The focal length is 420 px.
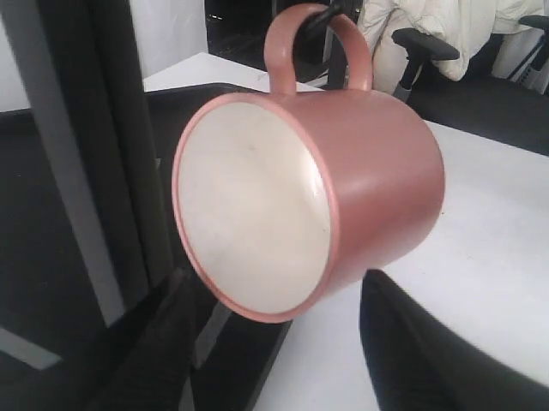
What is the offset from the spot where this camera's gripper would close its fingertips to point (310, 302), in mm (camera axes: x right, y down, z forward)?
(11, 7, 23)

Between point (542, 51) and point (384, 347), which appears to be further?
point (542, 51)

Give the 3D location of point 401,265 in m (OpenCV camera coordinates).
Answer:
(0.130, 0.080, 0.429)

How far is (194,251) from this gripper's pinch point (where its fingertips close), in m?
0.067

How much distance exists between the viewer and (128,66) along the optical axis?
3.22 inches

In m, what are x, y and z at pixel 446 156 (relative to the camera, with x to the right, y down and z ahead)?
(0.240, -0.042, 0.591)

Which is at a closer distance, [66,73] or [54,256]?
[66,73]

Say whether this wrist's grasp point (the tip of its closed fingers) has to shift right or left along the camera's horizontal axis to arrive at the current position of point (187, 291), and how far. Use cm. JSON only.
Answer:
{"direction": "left", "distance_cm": 2.3}

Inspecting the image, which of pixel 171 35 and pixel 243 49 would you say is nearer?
pixel 171 35

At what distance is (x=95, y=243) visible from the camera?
0.092 m

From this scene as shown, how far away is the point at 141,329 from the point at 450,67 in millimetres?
1491

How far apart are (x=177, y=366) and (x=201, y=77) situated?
70.4 centimetres

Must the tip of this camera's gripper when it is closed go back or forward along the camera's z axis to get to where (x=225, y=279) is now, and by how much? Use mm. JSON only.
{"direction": "forward", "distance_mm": 49}

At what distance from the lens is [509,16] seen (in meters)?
1.432

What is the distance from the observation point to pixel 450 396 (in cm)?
6.4

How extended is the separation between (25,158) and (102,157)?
0.726 feet

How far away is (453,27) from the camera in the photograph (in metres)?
1.299

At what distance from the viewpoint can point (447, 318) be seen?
0.382m

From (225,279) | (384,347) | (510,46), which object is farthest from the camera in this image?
(510,46)

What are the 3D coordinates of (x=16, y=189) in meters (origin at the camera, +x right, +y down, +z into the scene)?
(-0.147, 0.002, 0.243)

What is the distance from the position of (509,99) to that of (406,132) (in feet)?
4.809

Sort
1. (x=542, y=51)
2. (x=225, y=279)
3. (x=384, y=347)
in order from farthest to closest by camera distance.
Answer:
(x=542, y=51) → (x=225, y=279) → (x=384, y=347)

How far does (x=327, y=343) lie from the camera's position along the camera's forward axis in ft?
1.177

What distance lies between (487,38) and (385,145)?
154.0 centimetres

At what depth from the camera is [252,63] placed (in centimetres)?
217.4

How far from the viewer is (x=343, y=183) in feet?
0.457

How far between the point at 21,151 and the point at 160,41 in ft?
2.077
